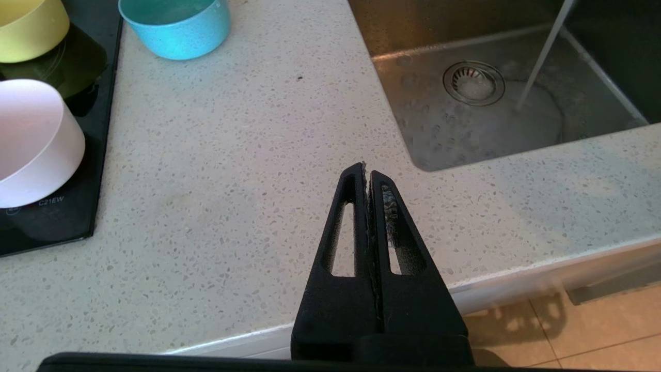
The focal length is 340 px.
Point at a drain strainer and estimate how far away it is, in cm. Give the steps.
Location: (473, 83)
Edge pixels: (443, 83), (504, 83)
Size in the image = 504 - 443 = 61 px
True size ≈ 12.0 cm
Depth = focal length · true size / size in the image = 340 · 12.0 / 61 = 66.9 cm
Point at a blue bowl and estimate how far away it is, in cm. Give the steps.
Location: (179, 27)
Edge pixels: (134, 29), (229, 29)
Size in the image = 229 - 134 = 95 px
True size ≈ 9.8 cm
Depth = focal length · true size / size in the image = 340 · 9.8 / 95 = 35.1 cm
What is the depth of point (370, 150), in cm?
32.0
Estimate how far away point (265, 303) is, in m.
0.258
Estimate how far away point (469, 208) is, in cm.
28.6
